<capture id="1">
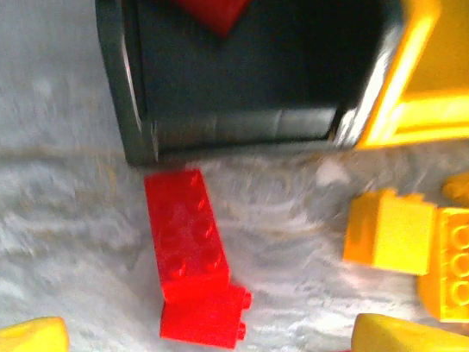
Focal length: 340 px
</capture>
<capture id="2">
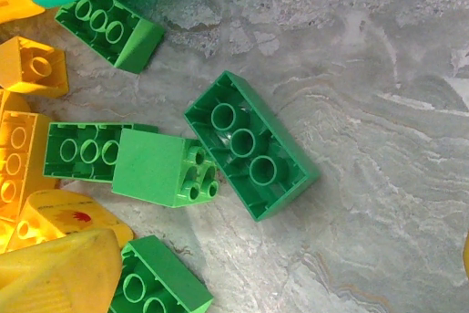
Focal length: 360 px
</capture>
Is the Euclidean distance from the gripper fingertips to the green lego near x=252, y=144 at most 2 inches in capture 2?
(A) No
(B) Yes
A
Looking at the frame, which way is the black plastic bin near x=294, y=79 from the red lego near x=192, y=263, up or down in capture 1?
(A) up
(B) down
A
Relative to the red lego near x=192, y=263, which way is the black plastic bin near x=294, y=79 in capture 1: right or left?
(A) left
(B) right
B
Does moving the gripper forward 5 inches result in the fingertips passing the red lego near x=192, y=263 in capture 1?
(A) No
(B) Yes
B
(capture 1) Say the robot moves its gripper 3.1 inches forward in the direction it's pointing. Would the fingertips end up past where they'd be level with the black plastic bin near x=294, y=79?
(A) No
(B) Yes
A
